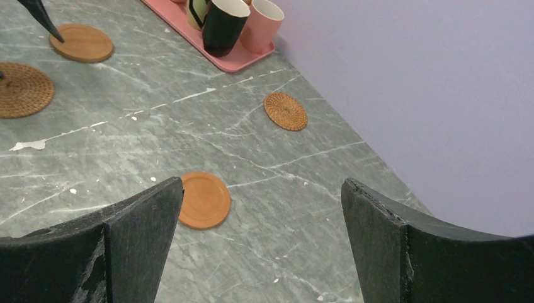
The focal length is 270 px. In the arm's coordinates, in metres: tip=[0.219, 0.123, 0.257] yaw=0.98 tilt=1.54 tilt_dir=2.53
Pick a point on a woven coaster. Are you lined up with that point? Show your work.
Woven coaster: at (26, 85)
Spot straight below the gripper: (178, 281)
Offset right in the picture ≈ -0.261 m
Offset up in the picture ≈ 0.229 m
Picture right, in the arm's axes = (cos(yaw), sin(yaw)) = (cos(0.98), sin(0.98)) = (0.557, 0.830)
Picture up, in the arm's axes = (-sin(yaw), cos(yaw)) = (-0.830, 0.557)
Move = offset right × picture right + offset up × picture up = -0.261 × (0.557, 0.830) + 0.229 × (-0.830, 0.557) = (-0.335, -0.089) m
Goal = tip + move = (0.219, 0.123) + (-0.335, -0.089) = (-0.116, 0.034) m
Distance to move = √((-0.335)² + (-0.089)²) = 0.347 m
Lined up (within 0.02 m)? 0.347 ≥ 0.02, so no
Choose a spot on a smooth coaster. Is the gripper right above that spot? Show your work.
Smooth coaster: at (204, 211)
Spot straight below the gripper: (178, 281)
Offset right in the picture ≈ 0.017 m
Offset up in the picture ≈ 0.095 m
Picture right, in the arm's axes = (cos(yaw), sin(yaw)) = (cos(0.98), sin(0.98)) = (0.557, 0.830)
Picture up, in the arm's axes = (-sin(yaw), cos(yaw)) = (-0.830, 0.557)
Move = offset right × picture right + offset up × picture up = 0.017 × (0.557, 0.830) + 0.095 × (-0.830, 0.557) = (-0.069, 0.067) m
Goal = tip + move = (0.219, 0.123) + (-0.069, 0.067) = (0.150, 0.190) m
Distance to move = √((-0.069)² + 0.067²) = 0.096 m
Lined up (within 0.02 m)? 0.096 ≥ 0.02, so no
